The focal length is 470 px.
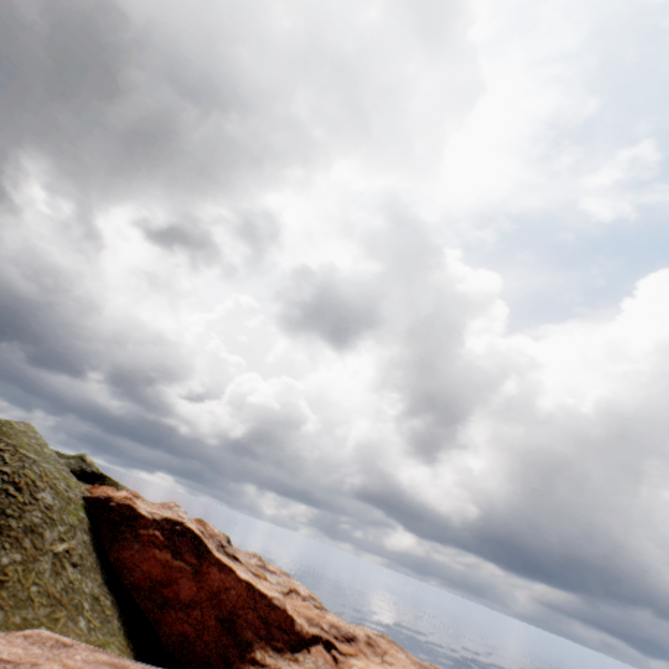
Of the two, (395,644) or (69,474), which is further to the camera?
(395,644)

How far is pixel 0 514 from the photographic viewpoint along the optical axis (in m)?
30.1

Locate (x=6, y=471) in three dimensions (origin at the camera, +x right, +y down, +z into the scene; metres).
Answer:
(-25.29, 10.62, 33.27)

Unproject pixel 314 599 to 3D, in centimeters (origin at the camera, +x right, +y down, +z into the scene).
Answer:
(-307, 3607, 6220)

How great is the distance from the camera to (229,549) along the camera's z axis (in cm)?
5816

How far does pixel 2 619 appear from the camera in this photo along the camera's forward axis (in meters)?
24.4

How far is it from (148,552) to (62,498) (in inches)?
344

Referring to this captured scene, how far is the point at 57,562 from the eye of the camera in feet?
103

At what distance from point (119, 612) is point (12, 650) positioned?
1380 centimetres

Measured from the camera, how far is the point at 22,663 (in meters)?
20.1

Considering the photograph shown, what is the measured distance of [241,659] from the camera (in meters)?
36.7

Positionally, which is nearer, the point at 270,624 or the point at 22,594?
the point at 22,594

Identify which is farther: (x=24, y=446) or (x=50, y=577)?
(x=24, y=446)

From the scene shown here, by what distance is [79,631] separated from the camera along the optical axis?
2819cm

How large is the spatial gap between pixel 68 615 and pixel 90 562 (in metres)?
6.32

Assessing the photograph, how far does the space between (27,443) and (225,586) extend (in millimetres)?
21923

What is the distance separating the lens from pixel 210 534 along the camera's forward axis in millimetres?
56968

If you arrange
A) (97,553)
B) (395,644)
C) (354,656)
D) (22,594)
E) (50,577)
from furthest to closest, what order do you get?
(395,644)
(354,656)
(97,553)
(50,577)
(22,594)

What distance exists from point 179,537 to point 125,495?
7640mm

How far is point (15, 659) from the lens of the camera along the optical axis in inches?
795

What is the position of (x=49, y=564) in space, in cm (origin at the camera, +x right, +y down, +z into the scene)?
(-2015, 1621, 3050)

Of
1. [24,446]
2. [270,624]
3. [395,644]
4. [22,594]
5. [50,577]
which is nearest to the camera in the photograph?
[22,594]

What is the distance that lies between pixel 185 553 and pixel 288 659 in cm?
1304
